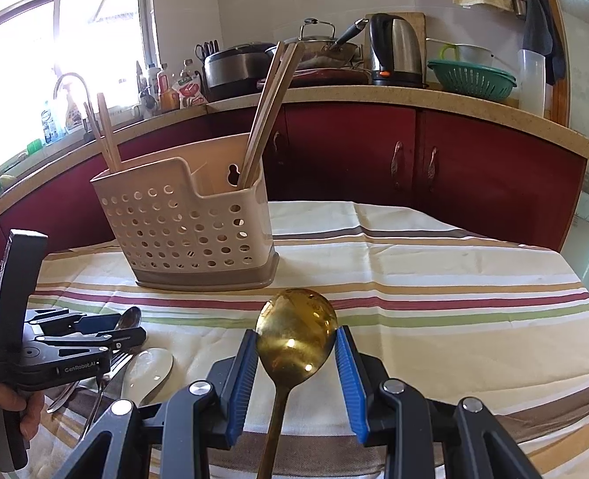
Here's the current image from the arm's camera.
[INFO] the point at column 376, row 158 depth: 22.2 inches
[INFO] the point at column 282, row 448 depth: 5.2 inches
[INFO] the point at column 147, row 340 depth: 8.6 inches
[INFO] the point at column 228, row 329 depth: 8.9 inches
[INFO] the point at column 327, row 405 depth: 6.2 inches
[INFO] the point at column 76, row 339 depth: 5.8 inches
